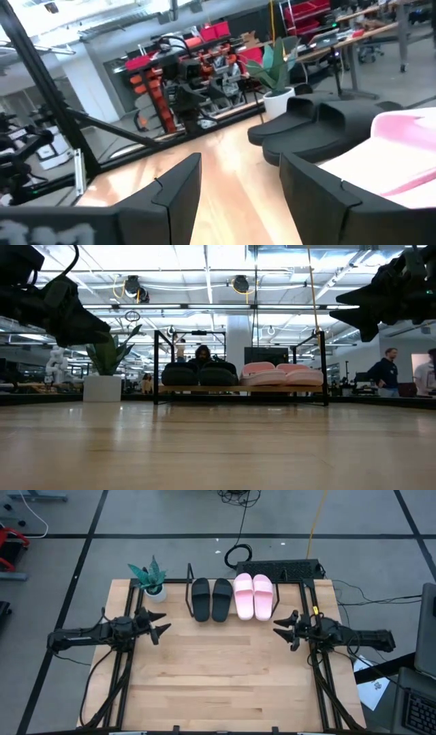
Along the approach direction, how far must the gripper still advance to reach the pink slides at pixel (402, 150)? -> It's 0.138 m.
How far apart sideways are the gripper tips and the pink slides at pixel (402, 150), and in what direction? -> 0.209 m to the right, approximately.
